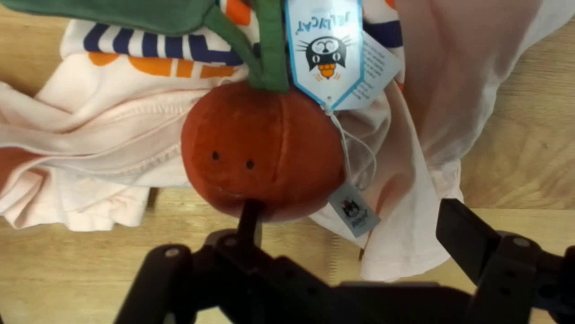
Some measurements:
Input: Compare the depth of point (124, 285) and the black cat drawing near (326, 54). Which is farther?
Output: Point (124, 285) is deeper.
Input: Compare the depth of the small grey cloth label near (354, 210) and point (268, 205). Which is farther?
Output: The small grey cloth label near (354, 210) is deeper.
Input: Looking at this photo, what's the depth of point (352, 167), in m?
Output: 0.188 m from the camera.
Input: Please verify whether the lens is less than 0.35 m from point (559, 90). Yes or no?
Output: yes
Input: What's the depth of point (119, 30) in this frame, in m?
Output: Maybe 0.154 m.
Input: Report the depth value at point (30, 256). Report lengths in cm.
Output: Roughly 25.3 cm.
